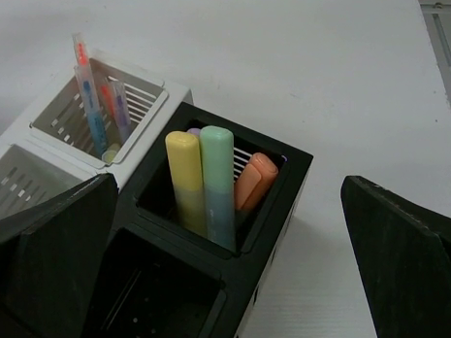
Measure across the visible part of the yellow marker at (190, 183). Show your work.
Real span ≈ 2.1 cm
Edges: (173, 185), (202, 182)
Span in the image = √((202 − 173)² + (185 − 182)²) = 29 px
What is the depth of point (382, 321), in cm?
10.9
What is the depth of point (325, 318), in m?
0.326
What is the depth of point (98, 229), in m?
0.132
